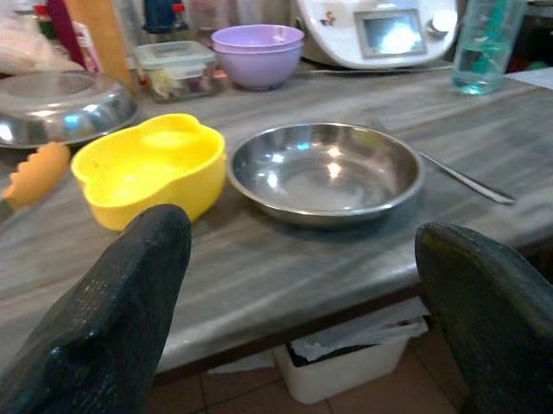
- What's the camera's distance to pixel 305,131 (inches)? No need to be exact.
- 14 in.
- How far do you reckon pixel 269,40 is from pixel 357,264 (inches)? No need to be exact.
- 19 in.
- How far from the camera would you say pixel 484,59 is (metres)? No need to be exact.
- 0.49 m.
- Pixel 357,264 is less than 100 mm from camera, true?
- No.
